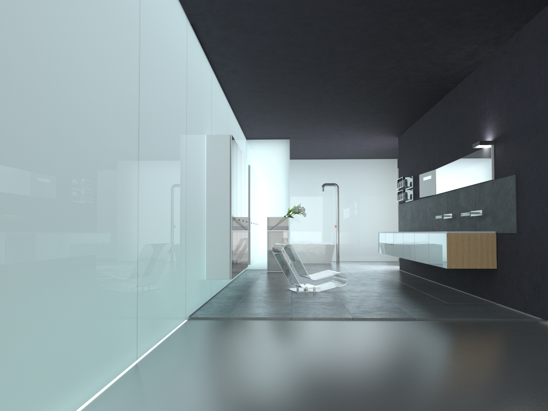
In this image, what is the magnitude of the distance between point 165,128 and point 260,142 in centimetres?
897

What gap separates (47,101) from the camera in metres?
2.55

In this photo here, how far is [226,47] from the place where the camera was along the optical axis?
22.9 feet

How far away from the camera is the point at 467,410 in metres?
2.90

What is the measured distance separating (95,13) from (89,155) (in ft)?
3.19

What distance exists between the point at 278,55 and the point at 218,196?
2.35m

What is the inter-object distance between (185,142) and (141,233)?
6.80ft

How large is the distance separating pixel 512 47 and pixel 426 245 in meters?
3.33

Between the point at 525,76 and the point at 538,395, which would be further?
the point at 525,76

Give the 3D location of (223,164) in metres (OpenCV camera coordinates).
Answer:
(-0.77, -0.78, 7.25)

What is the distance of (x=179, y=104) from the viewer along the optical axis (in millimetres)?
5528

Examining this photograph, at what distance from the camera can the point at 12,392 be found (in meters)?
2.22

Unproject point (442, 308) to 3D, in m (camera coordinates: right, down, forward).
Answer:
(2.38, 1.30, 6.68)

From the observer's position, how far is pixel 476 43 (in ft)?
22.4

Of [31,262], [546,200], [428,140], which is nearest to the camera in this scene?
[31,262]

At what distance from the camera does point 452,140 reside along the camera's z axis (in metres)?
9.05

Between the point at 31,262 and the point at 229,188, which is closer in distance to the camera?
the point at 31,262

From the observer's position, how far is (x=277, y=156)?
13.7 m

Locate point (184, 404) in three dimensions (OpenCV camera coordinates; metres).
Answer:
(-0.57, 1.20, 3.01)

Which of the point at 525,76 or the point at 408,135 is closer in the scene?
the point at 525,76

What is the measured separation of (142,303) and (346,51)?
4.93 m

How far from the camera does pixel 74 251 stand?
2857 millimetres

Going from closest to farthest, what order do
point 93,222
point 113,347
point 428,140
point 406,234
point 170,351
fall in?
point 93,222
point 113,347
point 170,351
point 406,234
point 428,140
